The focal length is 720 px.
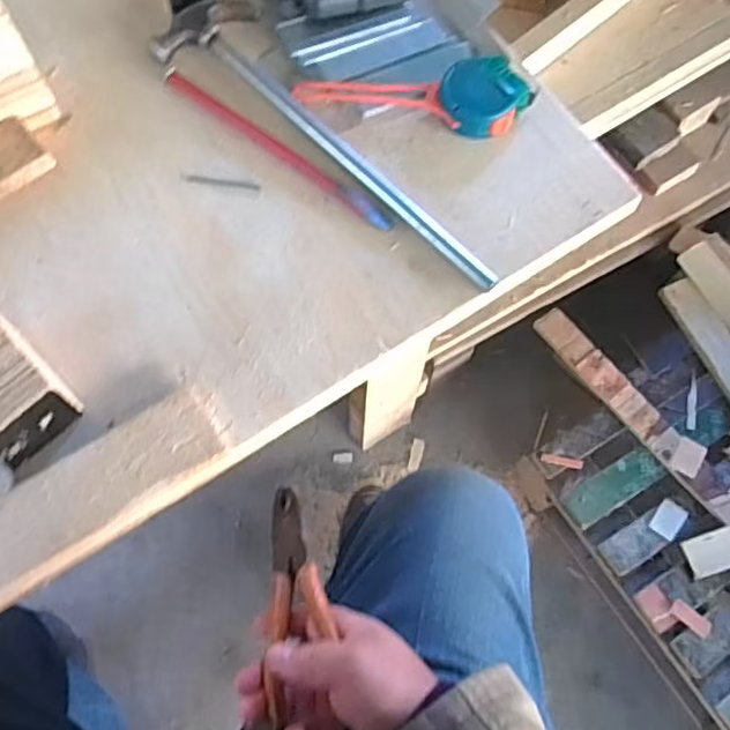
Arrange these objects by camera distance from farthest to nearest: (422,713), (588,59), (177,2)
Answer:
(588,59) > (177,2) > (422,713)

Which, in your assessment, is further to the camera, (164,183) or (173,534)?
(173,534)

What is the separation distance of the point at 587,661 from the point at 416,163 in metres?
0.77

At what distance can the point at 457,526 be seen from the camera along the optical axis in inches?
22.80

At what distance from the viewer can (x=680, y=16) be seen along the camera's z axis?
101.3 centimetres

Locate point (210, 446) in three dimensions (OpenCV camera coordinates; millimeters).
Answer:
(-106, 56, 495)

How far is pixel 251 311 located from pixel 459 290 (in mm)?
159

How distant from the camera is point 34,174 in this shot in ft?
1.83

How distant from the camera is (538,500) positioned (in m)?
1.09

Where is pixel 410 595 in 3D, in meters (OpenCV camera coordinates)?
(0.034, 0.173, 0.540)

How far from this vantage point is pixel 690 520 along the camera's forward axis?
3.195ft

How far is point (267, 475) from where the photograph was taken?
1.10m

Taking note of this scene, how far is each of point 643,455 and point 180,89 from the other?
769mm

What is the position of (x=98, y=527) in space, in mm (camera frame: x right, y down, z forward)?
(-177, 108, 477)

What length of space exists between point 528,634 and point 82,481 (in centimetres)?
34.9

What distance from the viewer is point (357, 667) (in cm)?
44.2

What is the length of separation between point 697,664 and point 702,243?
0.60m

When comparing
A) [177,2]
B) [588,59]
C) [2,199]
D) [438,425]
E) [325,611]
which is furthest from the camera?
[438,425]

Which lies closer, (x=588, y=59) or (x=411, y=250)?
(x=411, y=250)

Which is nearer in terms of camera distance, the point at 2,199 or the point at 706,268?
the point at 2,199

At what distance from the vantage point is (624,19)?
1019 mm

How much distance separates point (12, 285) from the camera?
21.54 inches

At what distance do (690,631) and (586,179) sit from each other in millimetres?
641
